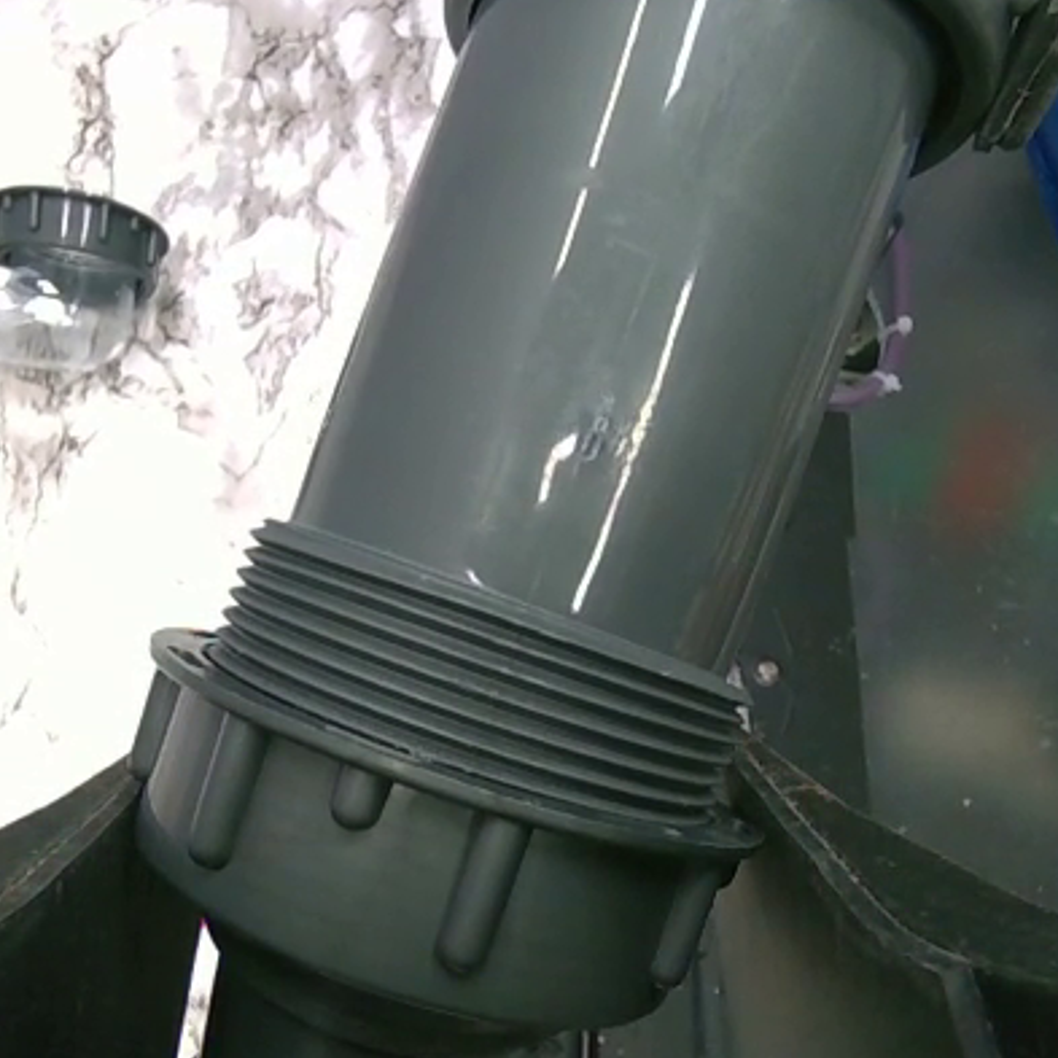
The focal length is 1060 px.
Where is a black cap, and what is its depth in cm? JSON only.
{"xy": [55, 230], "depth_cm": 38.7}
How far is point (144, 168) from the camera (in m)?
0.47
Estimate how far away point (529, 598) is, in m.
0.10
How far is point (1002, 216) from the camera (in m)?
0.57
